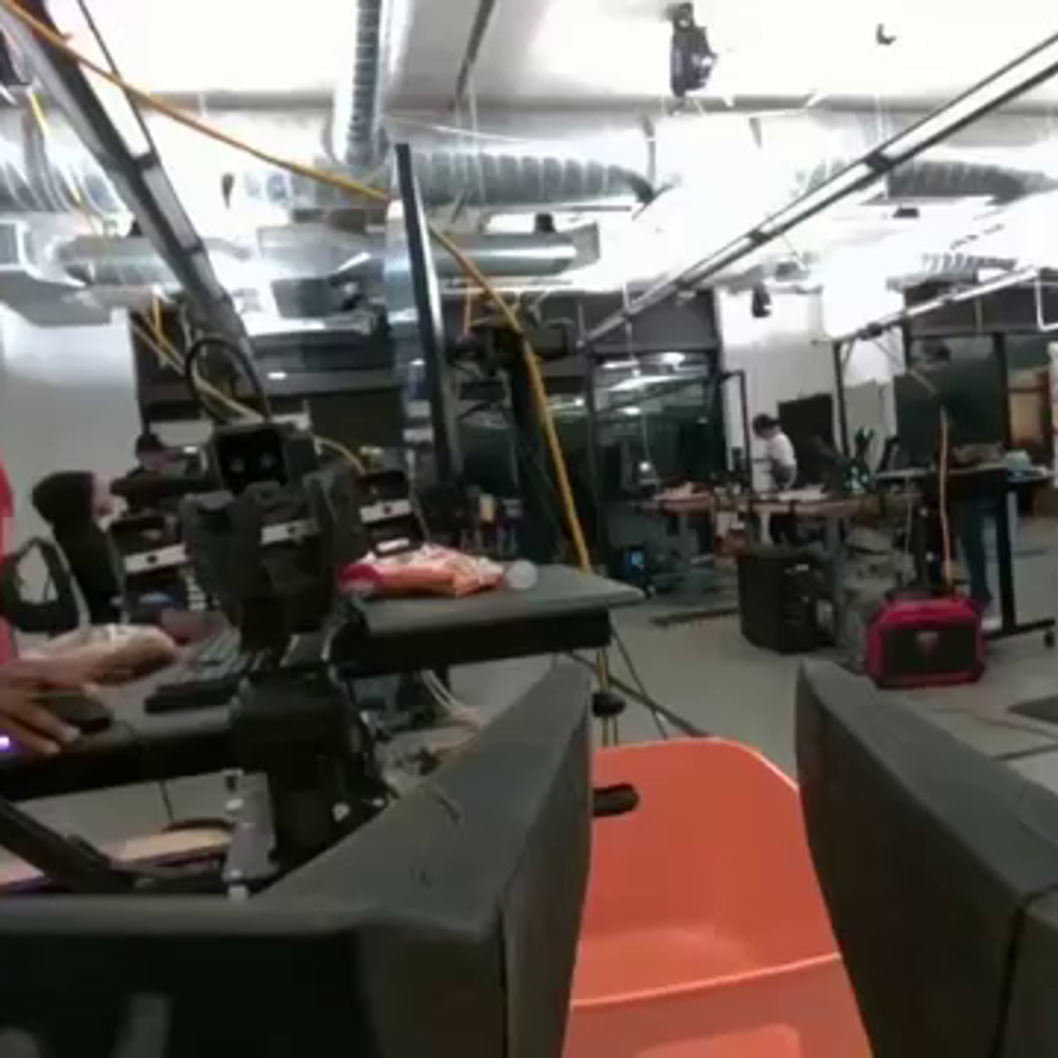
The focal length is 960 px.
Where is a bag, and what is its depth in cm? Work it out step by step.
Location: (924, 650)
Edges: (868, 642), (983, 642)
Size in the image = 983 - 868 = 115 px
True size ≈ 46.7 cm
Depth = focal length × true size / size in the image = 960 × 46.7 / 115 = 389.8 cm
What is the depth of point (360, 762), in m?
0.733
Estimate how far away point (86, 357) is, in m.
4.881
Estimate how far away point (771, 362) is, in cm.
540.8
